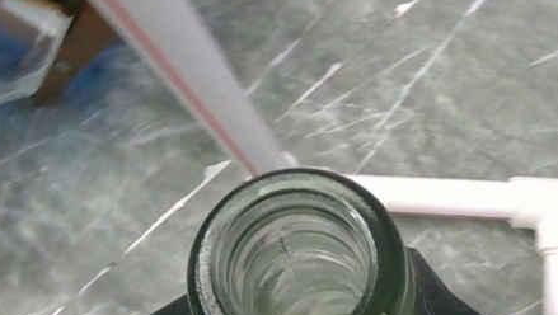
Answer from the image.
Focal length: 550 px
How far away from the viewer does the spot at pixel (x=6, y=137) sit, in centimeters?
46.9 cm.
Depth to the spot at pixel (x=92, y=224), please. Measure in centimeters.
42.3 cm.
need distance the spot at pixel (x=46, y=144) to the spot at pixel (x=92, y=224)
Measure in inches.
3.2 in.
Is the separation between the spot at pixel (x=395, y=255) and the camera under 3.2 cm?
No.
